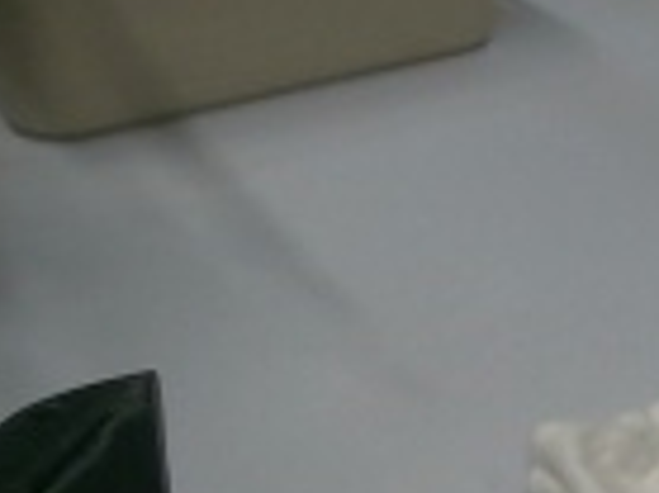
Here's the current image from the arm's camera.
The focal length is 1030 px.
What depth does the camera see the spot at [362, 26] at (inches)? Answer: Roughly 19.8 inches from the viewpoint.
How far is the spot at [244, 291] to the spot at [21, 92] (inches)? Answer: Just about 5.8 inches.
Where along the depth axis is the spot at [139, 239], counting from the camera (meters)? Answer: Maybe 0.407 meters.
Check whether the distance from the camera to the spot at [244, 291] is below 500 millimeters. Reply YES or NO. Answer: YES
